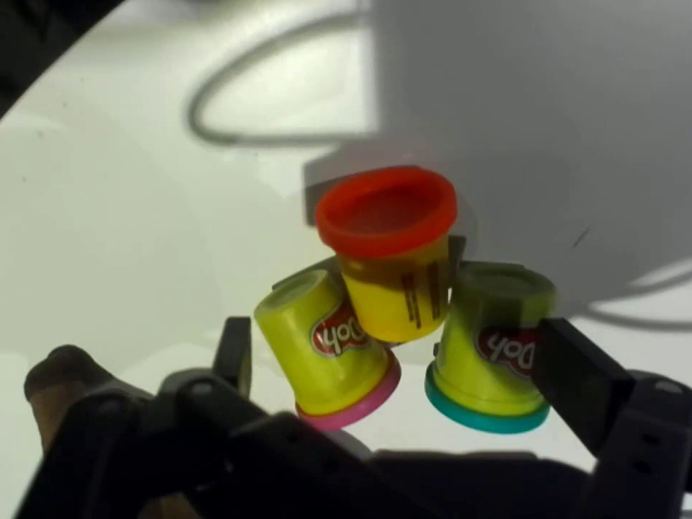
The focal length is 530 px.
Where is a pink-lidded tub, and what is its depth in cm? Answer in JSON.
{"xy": [311, 360], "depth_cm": 21.7}
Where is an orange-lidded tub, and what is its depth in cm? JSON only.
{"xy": [396, 288], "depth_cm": 19.1}
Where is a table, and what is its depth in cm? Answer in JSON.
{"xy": [120, 237], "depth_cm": 24.9}
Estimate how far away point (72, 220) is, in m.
0.249
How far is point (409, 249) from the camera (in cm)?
17.8
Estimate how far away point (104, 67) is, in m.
0.210
